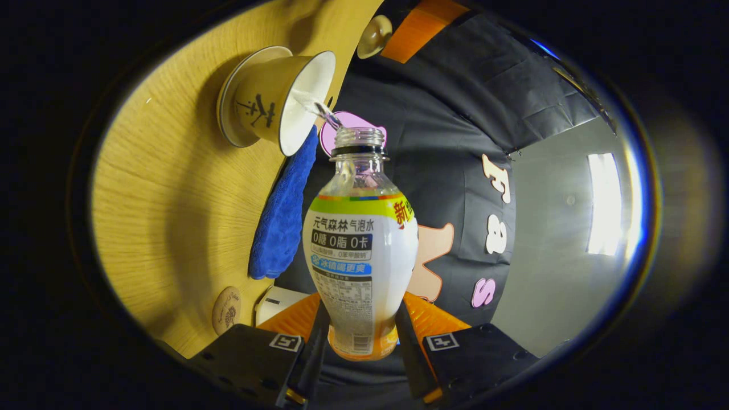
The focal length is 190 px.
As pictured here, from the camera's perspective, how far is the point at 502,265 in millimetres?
984

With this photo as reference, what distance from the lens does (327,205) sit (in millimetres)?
80

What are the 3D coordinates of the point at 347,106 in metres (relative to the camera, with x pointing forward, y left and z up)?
(0.865, 0.096, 0.644)

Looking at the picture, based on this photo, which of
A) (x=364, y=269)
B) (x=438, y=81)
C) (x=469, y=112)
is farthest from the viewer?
(x=469, y=112)

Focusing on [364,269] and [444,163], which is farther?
[444,163]

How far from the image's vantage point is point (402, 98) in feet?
3.08

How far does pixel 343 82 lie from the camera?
84.5cm

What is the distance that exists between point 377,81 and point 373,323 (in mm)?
1277

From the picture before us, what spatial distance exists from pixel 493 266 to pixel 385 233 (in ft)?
4.23

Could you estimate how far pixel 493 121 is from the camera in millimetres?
990

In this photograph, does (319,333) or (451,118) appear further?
(451,118)

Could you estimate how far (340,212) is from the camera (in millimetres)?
76

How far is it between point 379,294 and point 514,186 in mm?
1777

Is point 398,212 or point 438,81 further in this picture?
point 438,81

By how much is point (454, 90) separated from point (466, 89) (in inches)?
3.40

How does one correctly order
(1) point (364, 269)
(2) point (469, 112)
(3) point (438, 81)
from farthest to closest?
(2) point (469, 112) > (3) point (438, 81) > (1) point (364, 269)

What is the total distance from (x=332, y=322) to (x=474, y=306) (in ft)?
3.99

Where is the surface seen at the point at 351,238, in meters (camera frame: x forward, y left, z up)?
(0.073, 0.005, -0.013)

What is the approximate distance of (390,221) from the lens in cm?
7.7

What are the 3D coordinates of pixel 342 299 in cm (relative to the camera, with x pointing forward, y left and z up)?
(8.3, 1.1, -5.2)

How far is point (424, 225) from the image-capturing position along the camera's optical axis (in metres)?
0.81

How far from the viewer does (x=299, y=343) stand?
6.0 cm
